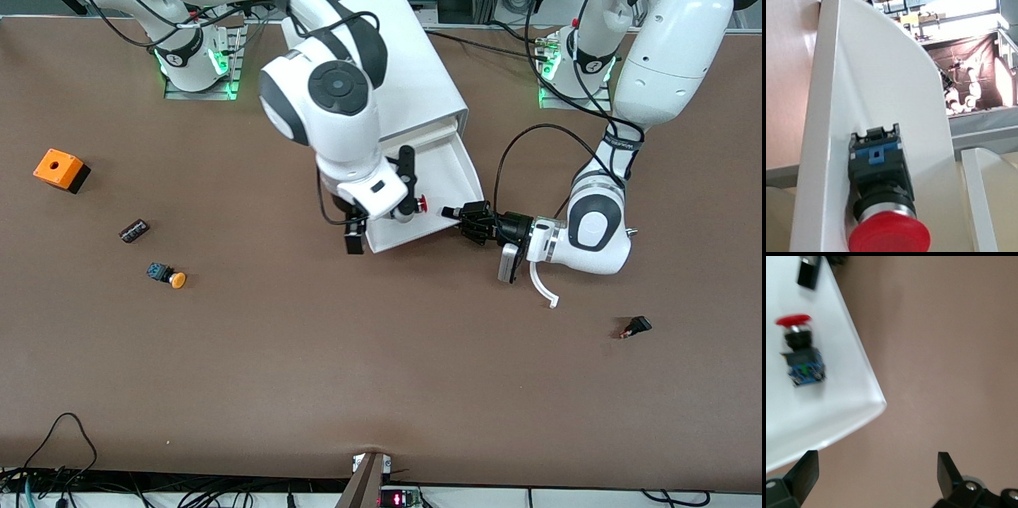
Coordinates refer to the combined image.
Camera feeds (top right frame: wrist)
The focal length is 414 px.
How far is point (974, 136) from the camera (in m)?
0.352
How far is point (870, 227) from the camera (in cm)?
19.6
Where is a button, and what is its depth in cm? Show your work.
Position in the image: (887, 218)
Endpoints: (849, 240), (930, 240)
Span in the image = 930 - 849 = 81 px
Real span ~ 3.9 cm
Depth = focal length * real span / span in the image = 414 * 3.9 / 81 = 19.9 cm
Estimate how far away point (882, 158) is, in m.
0.227
